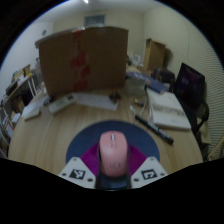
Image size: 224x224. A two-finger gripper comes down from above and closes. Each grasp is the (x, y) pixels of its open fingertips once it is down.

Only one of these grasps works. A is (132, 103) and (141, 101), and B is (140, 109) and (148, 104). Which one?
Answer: A

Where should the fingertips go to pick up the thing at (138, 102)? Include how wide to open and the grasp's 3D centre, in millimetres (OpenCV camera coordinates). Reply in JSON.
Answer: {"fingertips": [[133, 100], [147, 107]], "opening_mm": 66, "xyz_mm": [108, -31, 330]}

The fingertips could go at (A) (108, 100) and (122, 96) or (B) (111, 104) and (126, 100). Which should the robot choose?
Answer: A

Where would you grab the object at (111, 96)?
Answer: [[107, 99], [122, 97]]

